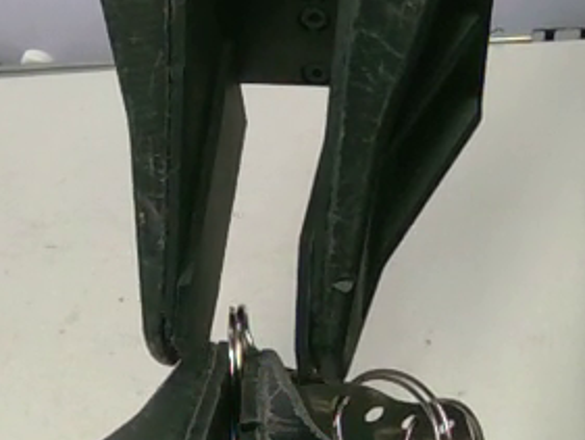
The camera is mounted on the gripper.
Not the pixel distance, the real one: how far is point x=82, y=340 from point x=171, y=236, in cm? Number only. 47.7
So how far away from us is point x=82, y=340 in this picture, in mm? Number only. 606
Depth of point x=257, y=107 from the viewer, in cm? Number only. 78.5
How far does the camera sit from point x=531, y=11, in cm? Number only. 82.9
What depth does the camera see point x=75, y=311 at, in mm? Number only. 631
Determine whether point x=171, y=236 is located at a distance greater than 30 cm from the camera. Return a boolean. False
